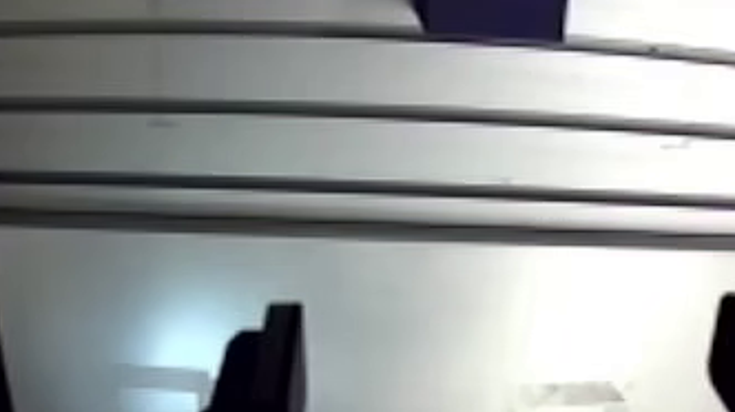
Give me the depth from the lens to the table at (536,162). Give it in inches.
21.1in

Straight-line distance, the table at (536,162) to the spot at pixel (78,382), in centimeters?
35.4cm

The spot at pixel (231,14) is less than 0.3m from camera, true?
nope

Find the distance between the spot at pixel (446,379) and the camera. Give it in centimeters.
58.8cm

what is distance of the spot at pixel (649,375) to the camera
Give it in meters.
0.590m

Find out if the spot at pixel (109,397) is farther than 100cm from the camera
nope

